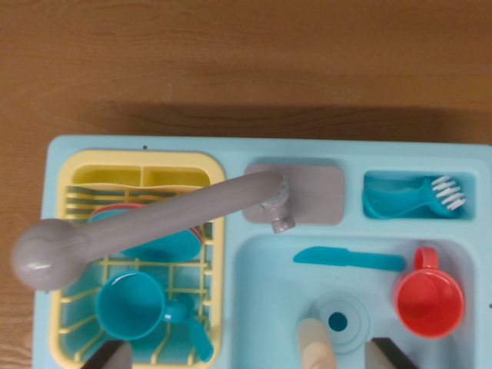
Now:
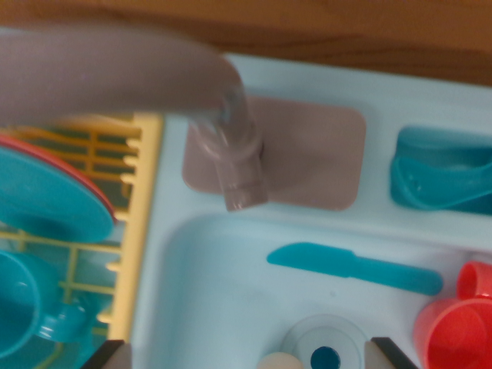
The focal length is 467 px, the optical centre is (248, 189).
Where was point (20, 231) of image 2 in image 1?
[136, 259]
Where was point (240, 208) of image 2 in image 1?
[282, 231]
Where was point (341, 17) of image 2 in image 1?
[322, 95]
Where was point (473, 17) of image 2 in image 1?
[410, 85]
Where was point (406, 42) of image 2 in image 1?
[367, 107]
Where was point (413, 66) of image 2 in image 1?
[373, 122]
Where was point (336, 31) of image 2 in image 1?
[320, 104]
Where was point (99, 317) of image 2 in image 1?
[203, 302]
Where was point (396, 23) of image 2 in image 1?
[359, 95]
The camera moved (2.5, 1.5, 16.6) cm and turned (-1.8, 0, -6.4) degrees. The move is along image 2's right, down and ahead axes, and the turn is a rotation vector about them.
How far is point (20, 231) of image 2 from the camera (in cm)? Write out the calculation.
Same point in image 1: (136, 259)
Lens distortion: small
With the camera's turn undone = (136, 259) rotated by (1.8, 0, 6.4) degrees = (130, 231)
Disparity in x = 130 − 20 = 110 px
Pixels from centre = 130 − 248 = -118 px
Depth = (focal length × move right − pixels from centre × move ahead) ÷ disparity = (467 × 2.5 − (-118) × 16.6) ÷ 110 = (1167.5 − (-1958.8)) ÷ 110 = 3126.3 ÷ 110 = 28.4 cm
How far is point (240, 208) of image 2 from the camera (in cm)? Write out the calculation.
Same point in image 1: (282, 231)
Lens distortion: small
With the camera's turn undone = (282, 231) rotated by (1.8, 0, 6.4) degrees = (278, 220)
Disparity in x = 278 − 240 = 38 px
Pixels from centre = 278 − 248 = 30 px
Depth = (focal length × move right − pixels from centre × move ahead) ÷ disparity = (467 × 2.5 − 30 × 16.6) ÷ 38 = (1167.5 − 498) ÷ 38 = 669.5 ÷ 38 = 17.6 cm
